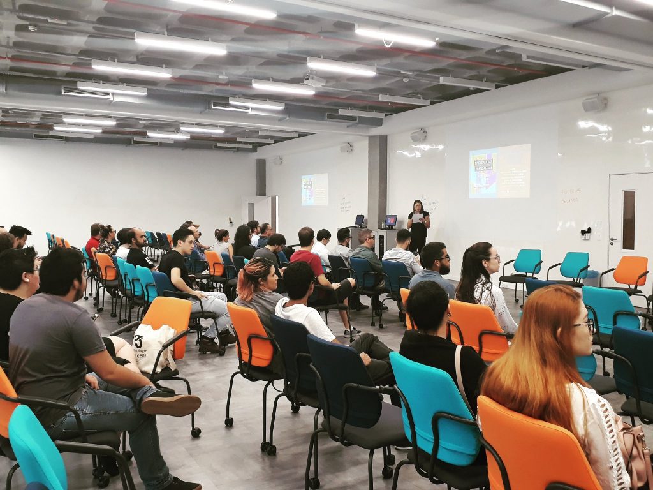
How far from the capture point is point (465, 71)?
352 inches

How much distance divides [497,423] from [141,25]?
6.90 metres

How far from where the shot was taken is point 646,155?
789 cm

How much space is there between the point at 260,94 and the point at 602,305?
8.20 meters

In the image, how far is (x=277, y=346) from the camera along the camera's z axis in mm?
3279

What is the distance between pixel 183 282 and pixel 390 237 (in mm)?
7375

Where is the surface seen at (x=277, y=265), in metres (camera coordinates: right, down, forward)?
(-0.61, 0.26, 6.64)

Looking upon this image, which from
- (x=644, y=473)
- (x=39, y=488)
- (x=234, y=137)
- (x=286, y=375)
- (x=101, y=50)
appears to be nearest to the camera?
(x=39, y=488)

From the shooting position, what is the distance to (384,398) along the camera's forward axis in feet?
13.8

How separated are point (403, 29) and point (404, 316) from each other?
353cm

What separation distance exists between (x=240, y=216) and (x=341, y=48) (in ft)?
37.8

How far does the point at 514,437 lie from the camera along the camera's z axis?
164 centimetres

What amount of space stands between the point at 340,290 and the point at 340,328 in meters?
0.66

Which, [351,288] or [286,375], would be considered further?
[351,288]

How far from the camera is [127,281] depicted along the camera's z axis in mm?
6512

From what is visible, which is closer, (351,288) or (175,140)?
(351,288)

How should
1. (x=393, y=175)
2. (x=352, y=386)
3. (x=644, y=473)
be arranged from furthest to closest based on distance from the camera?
(x=393, y=175) → (x=352, y=386) → (x=644, y=473)

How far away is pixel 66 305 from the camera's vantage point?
8.14 feet

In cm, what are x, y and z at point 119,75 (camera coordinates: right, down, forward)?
(-366, -300, 952)

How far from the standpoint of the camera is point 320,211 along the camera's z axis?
15.6m

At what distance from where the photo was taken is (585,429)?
5.38ft

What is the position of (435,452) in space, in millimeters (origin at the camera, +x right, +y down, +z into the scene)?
(425, 811, 2102)
